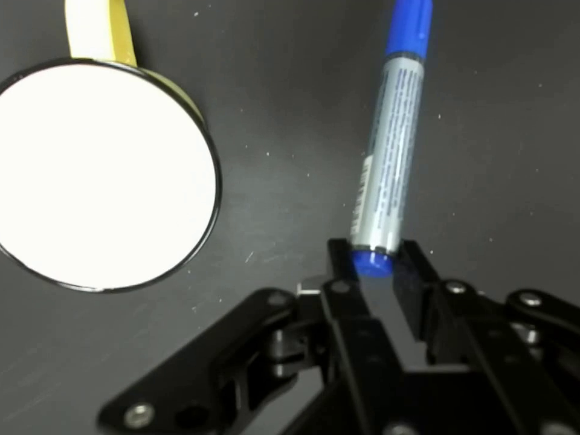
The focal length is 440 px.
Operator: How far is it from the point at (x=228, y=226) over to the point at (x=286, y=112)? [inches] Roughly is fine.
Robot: Best guess: 3 in.
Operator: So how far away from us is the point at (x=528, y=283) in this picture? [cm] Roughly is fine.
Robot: About 34 cm from the camera.
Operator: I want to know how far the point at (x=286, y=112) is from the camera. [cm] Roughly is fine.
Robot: 26 cm.
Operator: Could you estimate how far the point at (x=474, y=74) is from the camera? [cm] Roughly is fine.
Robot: Estimated at 27 cm.
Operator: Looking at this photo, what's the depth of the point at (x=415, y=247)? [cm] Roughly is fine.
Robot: Around 16 cm.
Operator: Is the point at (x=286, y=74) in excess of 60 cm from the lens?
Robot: No.
